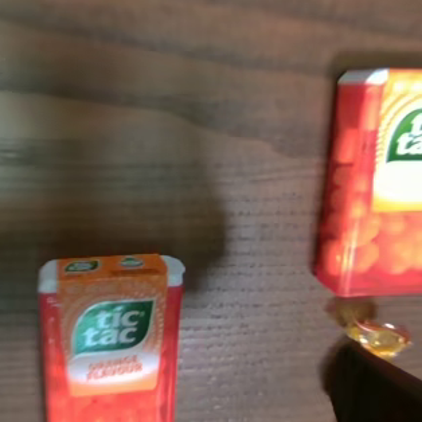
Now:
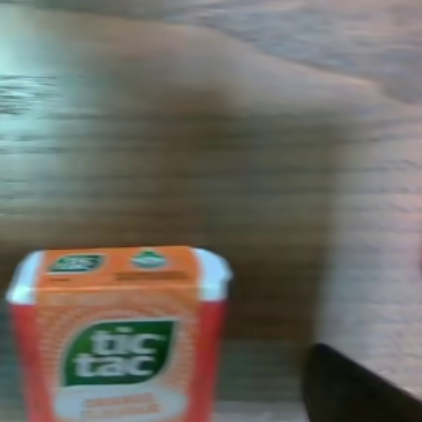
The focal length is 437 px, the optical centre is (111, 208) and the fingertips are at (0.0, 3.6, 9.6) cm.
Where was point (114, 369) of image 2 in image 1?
[110, 338]
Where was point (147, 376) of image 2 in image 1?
[133, 343]
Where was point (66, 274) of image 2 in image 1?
[77, 273]
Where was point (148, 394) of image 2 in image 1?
[134, 356]
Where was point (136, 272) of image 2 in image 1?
[124, 269]
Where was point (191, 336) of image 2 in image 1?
[162, 311]
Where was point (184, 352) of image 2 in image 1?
[158, 323]
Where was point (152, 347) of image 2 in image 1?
[136, 320]
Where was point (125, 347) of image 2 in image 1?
[119, 321]
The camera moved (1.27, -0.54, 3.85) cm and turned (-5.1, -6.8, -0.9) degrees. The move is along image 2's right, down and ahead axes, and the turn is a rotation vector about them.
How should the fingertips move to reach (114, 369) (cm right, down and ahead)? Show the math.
Same point in image 1: (110, 338)
Lens distortion: small
Corrected for the turn = (110, 338) rotated by (5.1, 6.8, 0.9) degrees = (160, 298)
Shift in y = 298 - 369 = -71 px
Pixels from centre = 298 - 208 = 90 px
Depth = (focal length × move down - pixels from centre × move ahead) / shift = (437 × (-0.54) - 90 × 3.85) / (-71) = (-235.98 - 346.5) / (-71) = -582.48 / (-71) = 8.2 cm
Right of the camera = (x - centre x) × depth / focal length = (114 - 111) × 8.2 / 437 = 0.1 cm
Down from the camera = (y - centre y) × depth / focal length = (369 - 208) × 8.2 / 437 = 3.0 cm
Offset = (right, down, depth) - fingertips = (0.1, 3.0, 8.2) - (0.0, 3.6, 9.6) = (0.1, -0.6, -1.4) cm
Between the fingers? maybe
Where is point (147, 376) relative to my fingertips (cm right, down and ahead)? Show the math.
Same point in image 1: (133, 343)
Lens distortion: small
Corrected for the turn = (133, 343) rotated by (5.1, 6.8, 0.9) degrees = (183, 304)
Shift in y = 304 - 376 = -72 px
Pixels from centre = 304 - 208 = 96 px
Depth = (focal length × move down - pixels from centre × move ahead) / shift = (437 × (-0.54) - 96 × 3.85) / (-72) = (-235.98 - 369.6) / (-72) = -605.58 / (-72) = 8.4 cm
Right of the camera = (x - centre x) × depth / focal length = (147 - 111) × 8.4 / 437 = 0.7 cm
Down from the camera = (y - centre y) × depth / focal length = (376 - 208) × 8.4 / 437 = 3.2 cm
Offset = (right, down, depth) - fingertips = (0.7, 3.2, 8.4) - (0.0, 3.6, 9.6) = (0.7, -0.4, -1.2) cm
Between the fingers? yes
